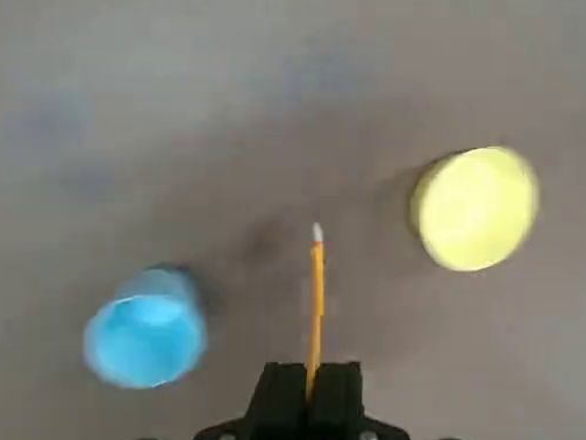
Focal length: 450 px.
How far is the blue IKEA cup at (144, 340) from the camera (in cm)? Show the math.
Actual size ≈ 8.6 cm
Edge pixels: (128, 281), (157, 385)
Size in the image = √((157 - 128)² + (385 - 281)²) = 108 px
Depth = focal length × actual size / size in the image = 450 × 8.6 / 108 = 35.8 cm
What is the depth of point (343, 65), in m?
0.389
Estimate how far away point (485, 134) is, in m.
0.450
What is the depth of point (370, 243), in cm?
44.9
